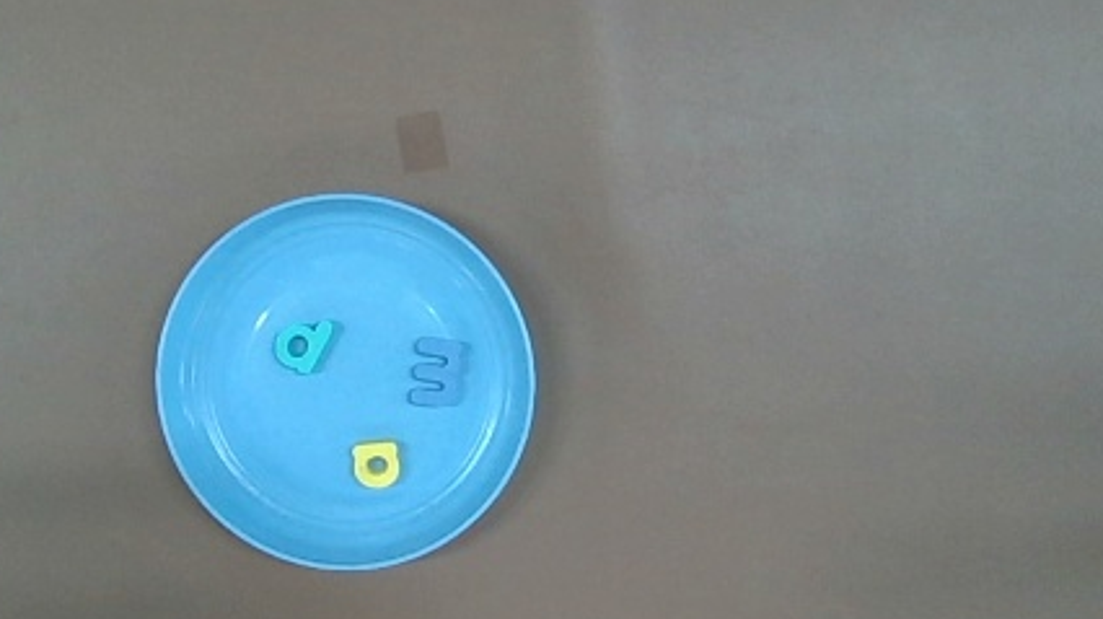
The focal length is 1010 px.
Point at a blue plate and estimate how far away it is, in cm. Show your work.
Position in the image: (242, 441)
Edge pixels: (156, 383), (537, 383)
Apparent size = 537 - 156 = 381 px
Real size ~ 19.9 cm
Distance = focal length * real size / apparent size = 1010 * 19.9 / 381 = 52.8 cm
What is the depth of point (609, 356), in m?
0.549
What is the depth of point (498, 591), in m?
0.560
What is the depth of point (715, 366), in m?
0.550
